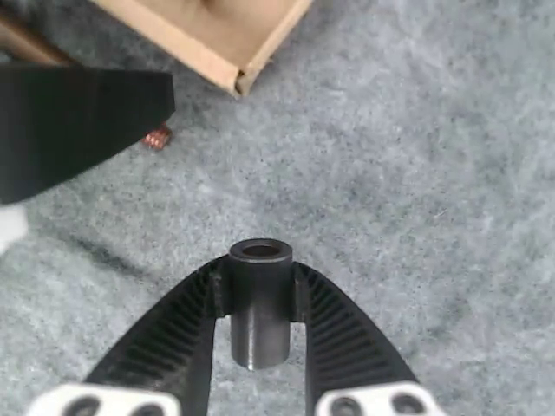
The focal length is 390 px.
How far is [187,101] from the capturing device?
0.458ft

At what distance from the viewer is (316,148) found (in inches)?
5.74

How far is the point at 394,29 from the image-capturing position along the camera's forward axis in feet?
0.456

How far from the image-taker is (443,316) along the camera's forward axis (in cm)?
15.9

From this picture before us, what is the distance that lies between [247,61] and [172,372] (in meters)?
0.099

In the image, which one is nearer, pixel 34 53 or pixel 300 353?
pixel 34 53

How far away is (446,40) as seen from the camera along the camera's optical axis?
0.460ft

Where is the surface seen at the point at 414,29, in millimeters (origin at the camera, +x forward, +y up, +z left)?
(139, 61, -50)

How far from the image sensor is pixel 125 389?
7.7 centimetres

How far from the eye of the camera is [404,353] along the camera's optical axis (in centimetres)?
16.1

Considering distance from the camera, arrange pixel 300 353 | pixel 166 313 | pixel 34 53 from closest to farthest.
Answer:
pixel 166 313
pixel 34 53
pixel 300 353

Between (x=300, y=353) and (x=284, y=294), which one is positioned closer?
(x=284, y=294)

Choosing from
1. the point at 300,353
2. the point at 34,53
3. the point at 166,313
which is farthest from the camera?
the point at 300,353

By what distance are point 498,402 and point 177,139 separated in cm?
17.1

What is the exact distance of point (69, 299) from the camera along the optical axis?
14.9 centimetres

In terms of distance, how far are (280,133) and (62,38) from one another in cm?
8.0

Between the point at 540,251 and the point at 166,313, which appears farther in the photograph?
the point at 540,251

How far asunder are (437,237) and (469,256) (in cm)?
1.6

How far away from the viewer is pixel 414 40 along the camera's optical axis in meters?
0.140

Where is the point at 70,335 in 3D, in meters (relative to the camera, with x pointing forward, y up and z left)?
(0.152, -0.051, 0.077)

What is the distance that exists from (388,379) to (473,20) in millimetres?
125

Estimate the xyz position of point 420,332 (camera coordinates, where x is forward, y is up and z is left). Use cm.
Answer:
(16.0, -5.2, -6.0)

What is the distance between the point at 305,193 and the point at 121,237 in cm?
7.1
